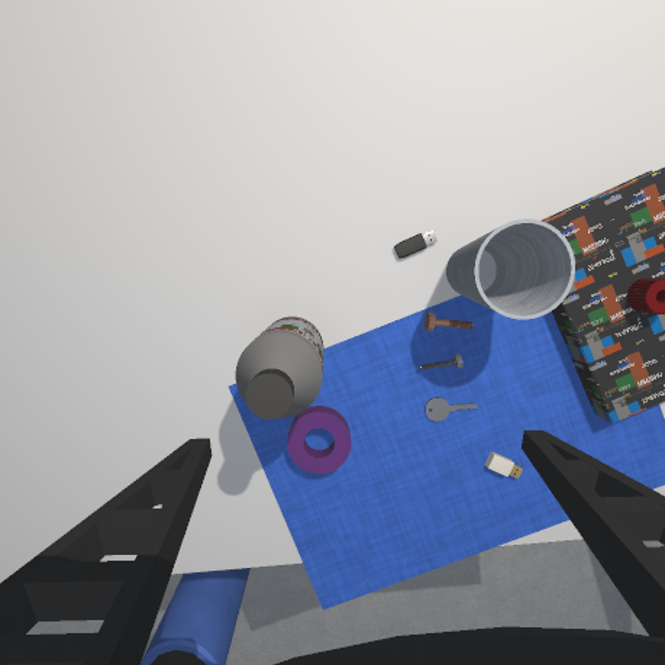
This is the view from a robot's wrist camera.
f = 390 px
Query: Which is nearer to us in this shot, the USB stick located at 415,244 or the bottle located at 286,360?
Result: bottle
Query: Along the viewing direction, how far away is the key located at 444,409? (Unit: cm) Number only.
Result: 42.5
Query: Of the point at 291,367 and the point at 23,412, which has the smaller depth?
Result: point at 291,367
